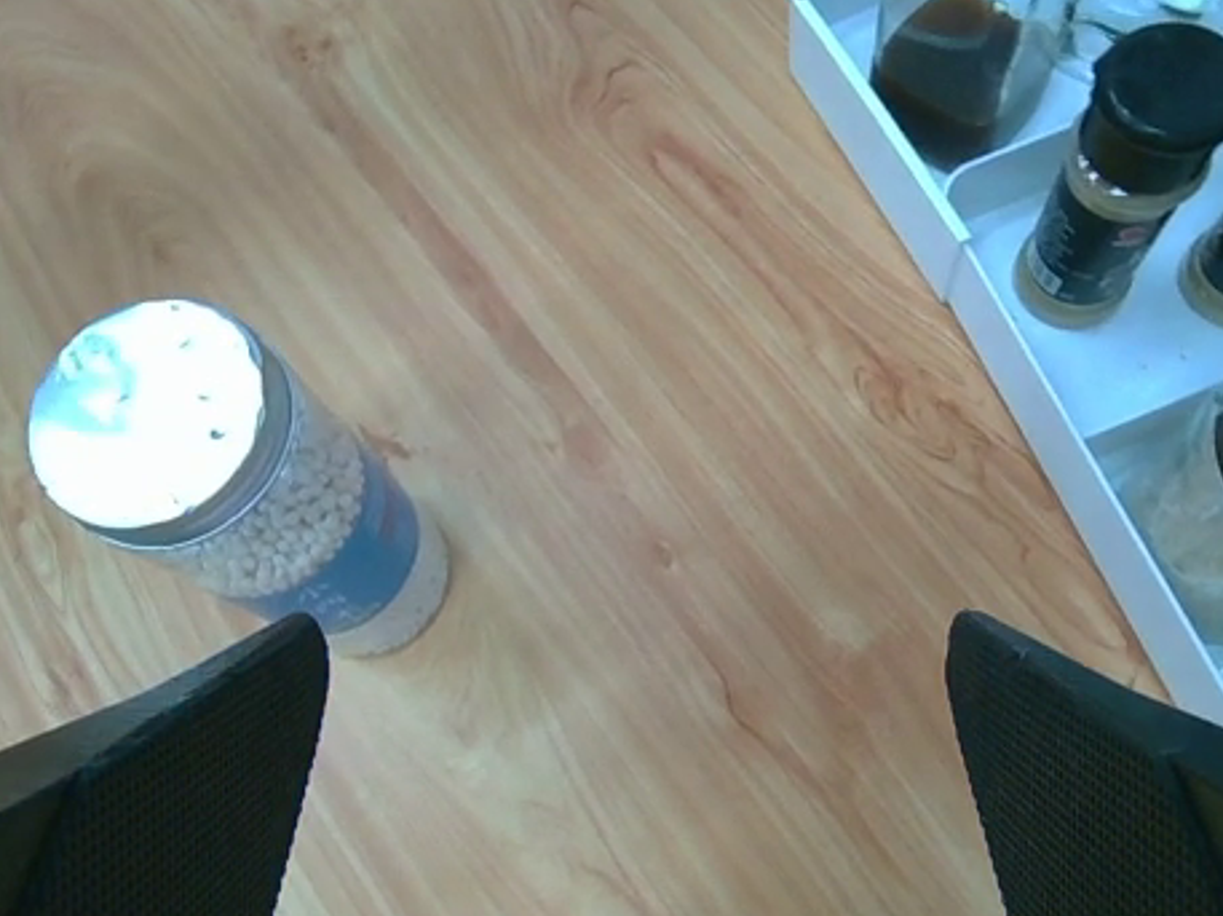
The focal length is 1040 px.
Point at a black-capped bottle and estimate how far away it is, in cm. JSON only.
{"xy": [1176, 89], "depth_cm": 27.3}
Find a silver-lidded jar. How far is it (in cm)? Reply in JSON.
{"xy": [177, 437], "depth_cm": 22.6}
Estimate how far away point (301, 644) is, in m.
0.142
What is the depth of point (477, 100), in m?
0.430
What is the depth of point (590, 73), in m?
0.429
